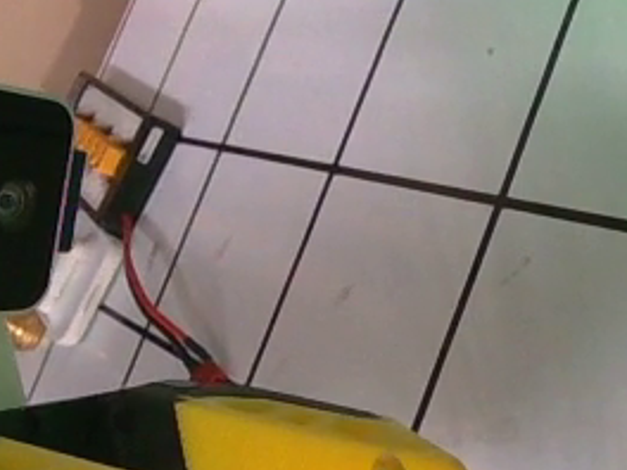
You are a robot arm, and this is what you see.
Estimate the camera's range to the surface at (514,300).
A: 52.9 cm
B: 94.3 cm
C: 29.7 cm
D: 168.1 cm
C
40 cm: is the surface at (172,41) farther than that from the camera?
A: Yes
B: No
A
Camera-to-surface at (549,442) range?
A: 17.0 cm
B: 26.9 cm
B
depth check: the surface at (8,60) beyond the surface at (599,326)?
A: No
B: Yes
B
Depth to the surface at (60,3), please.
A: 70.5 cm
B: 39.8 cm
A
Please tell me the depth of the surface at (119,210) as seen from the camera.
A: 51.9 cm
B: 11.0 cm
C: 113.0 cm
D: 23.9 cm
A
